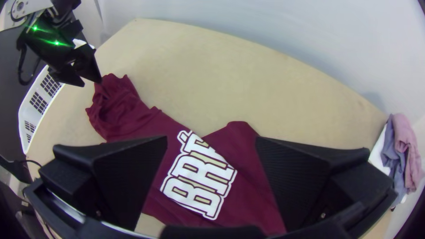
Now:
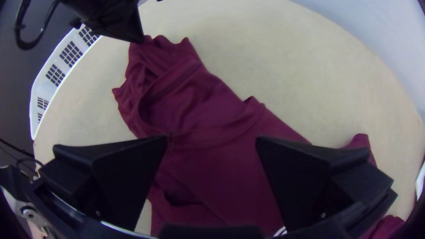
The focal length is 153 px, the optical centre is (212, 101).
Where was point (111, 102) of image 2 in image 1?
[85, 117]
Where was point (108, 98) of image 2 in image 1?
[83, 115]
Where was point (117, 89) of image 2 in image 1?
[88, 108]
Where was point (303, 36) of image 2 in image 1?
[205, 59]
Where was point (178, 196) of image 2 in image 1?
hidden
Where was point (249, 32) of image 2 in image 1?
[165, 64]
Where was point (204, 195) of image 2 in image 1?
hidden
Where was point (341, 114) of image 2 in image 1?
[225, 110]
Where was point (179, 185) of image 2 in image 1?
hidden
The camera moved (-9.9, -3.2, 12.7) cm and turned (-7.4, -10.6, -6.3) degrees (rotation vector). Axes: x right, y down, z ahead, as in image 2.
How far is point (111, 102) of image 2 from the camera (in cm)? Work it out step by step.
Match in image 1: (85, 117)
Lens distortion: too large to triangulate
Depth by eye ≈ 20.0 cm
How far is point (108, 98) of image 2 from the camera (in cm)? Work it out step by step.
Match in image 1: (83, 115)
Lens distortion: too large to triangulate
Depth by eye ≈ 20.4 cm
